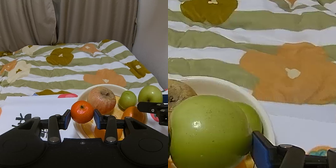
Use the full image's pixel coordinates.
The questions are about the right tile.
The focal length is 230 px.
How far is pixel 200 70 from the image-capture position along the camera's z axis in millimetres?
630

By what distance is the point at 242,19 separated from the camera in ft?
2.459

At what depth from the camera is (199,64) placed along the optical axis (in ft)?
2.117

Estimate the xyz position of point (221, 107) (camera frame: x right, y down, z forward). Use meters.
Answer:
(-0.017, 0.013, 0.129)

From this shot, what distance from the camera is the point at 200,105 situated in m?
0.128

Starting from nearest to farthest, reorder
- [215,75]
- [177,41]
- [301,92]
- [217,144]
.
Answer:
[217,144] < [301,92] < [215,75] < [177,41]

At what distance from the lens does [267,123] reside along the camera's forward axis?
0.242m

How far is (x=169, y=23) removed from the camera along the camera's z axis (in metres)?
0.813

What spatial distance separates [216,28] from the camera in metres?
0.772

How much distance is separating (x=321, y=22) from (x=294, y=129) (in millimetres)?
509

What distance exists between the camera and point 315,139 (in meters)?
0.270

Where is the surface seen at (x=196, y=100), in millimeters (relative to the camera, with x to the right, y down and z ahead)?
(-33, 10, 133)

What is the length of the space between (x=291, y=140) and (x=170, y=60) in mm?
532

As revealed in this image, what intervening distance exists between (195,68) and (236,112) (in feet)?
1.753

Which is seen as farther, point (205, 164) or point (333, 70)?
point (333, 70)

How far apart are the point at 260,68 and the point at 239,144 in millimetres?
496

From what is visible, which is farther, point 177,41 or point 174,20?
point 174,20
